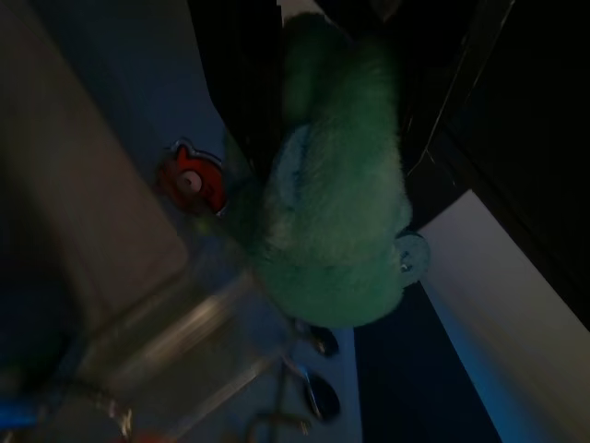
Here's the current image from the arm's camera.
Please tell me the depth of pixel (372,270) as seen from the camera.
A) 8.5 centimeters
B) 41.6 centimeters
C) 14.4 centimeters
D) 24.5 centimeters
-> A
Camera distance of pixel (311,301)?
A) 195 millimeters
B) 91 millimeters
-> B
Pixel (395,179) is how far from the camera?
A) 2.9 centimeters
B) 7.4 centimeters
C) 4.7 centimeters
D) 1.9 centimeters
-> B
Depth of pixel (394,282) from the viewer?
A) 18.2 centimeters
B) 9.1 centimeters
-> B
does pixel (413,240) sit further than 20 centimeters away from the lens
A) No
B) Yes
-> A
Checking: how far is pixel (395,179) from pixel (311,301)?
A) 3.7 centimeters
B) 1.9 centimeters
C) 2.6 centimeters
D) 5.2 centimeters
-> A
